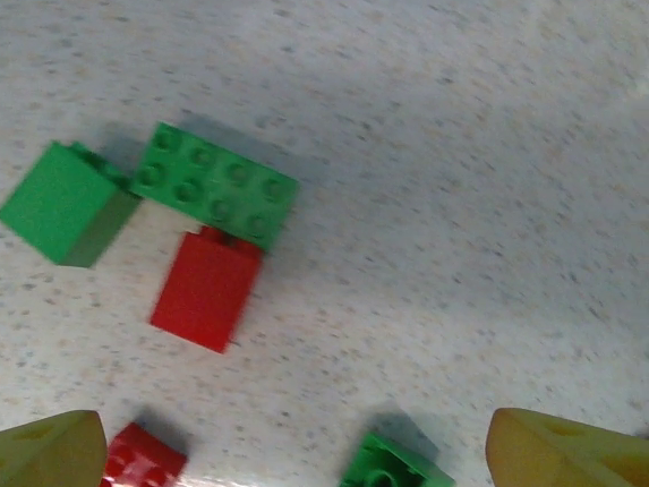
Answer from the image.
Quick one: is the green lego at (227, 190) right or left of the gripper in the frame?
left
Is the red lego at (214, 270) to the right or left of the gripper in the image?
left
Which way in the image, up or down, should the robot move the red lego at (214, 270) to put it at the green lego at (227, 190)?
up
